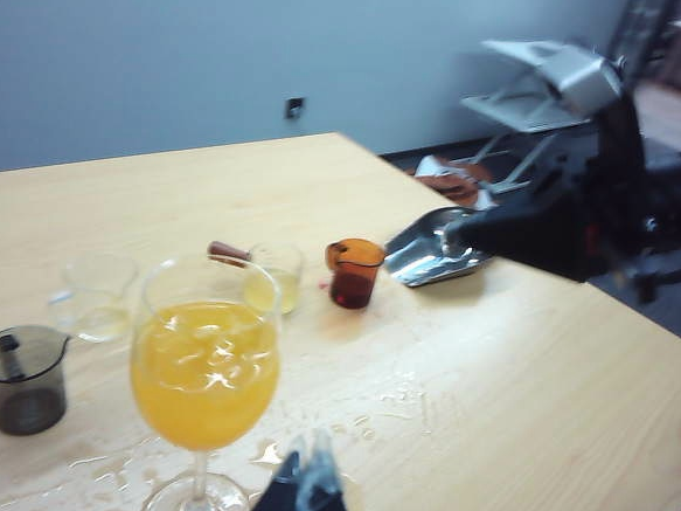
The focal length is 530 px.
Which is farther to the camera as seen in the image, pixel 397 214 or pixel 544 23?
pixel 544 23

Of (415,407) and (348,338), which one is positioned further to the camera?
(348,338)

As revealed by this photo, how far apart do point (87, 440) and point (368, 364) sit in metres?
0.252

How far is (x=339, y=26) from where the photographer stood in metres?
2.357

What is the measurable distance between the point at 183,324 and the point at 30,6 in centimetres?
170.1

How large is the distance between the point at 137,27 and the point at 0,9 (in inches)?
15.74

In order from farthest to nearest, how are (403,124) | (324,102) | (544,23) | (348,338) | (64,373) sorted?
(544,23) → (403,124) → (324,102) → (348,338) → (64,373)

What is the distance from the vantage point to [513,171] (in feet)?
10.896

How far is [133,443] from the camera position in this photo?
1.345ft

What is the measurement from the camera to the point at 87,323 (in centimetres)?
51.0

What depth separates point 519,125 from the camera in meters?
2.909

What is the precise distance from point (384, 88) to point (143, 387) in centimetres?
267.7

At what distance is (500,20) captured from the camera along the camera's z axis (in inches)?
118.84

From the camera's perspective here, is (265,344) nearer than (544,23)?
Yes

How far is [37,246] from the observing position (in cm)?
59.6

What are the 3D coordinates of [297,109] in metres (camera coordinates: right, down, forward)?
(-0.197, -0.669, 2.444)

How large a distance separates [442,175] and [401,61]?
62.5 centimetres

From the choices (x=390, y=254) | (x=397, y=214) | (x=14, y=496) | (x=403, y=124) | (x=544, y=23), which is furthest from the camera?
(x=544, y=23)

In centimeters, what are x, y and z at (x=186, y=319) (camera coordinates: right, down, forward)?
(-8.1, 3.4, 28.1)

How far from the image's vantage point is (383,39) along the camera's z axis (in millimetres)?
2562

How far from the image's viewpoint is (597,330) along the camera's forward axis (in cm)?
64.7

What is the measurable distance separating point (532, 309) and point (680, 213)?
38.7 cm

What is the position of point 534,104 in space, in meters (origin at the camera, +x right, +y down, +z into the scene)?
(1.209, -0.940, 3.294)
